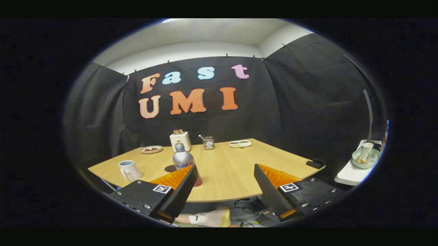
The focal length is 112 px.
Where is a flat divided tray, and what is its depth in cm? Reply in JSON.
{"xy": [240, 143], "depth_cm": 79.7}
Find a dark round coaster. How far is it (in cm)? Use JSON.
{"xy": [170, 168], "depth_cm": 47.1}
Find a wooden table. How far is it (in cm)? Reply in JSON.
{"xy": [232, 170], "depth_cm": 43.1}
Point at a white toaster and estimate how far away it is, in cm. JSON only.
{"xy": [180, 140], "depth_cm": 72.1}
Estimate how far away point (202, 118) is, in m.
1.016
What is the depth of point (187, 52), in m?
1.016
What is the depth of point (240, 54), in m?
1.106
